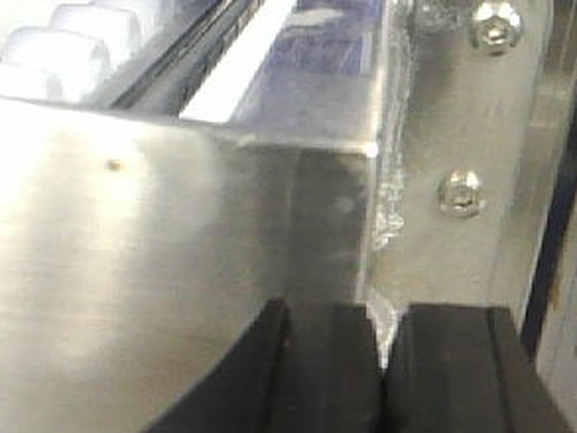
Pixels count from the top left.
The scene depth at the surface at column 195, row 18 is 16.8 inches.
The distance from the camera to the surface at column 150, row 294 is 4.0 inches.
Measured in 3D, the distance from the surface at column 428, row 182 to the surface at column 150, row 294 is 6.7 inches.
Behind the surface at column 251, row 337, at a greater camera distance, sits the surface at column 428, row 182, by 6.4 inches.
